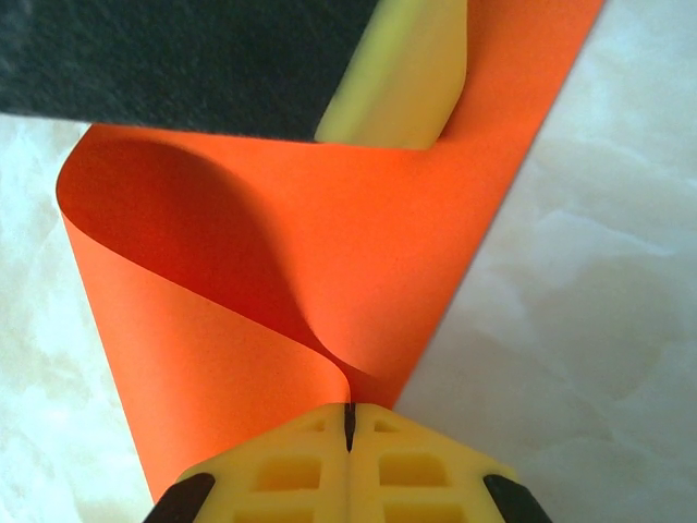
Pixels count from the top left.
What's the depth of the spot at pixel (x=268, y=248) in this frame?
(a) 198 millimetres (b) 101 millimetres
b
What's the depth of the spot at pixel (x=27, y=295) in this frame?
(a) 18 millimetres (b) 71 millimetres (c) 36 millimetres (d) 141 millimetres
d
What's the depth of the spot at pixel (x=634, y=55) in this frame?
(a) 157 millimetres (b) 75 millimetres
b
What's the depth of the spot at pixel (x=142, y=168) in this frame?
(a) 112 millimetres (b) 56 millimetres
a
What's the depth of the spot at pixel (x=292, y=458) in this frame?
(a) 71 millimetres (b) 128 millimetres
a
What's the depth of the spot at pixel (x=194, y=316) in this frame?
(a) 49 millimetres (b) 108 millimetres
b
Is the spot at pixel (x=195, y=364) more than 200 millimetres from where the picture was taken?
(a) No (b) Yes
a
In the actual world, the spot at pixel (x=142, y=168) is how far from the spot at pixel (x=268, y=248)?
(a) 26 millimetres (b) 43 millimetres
b
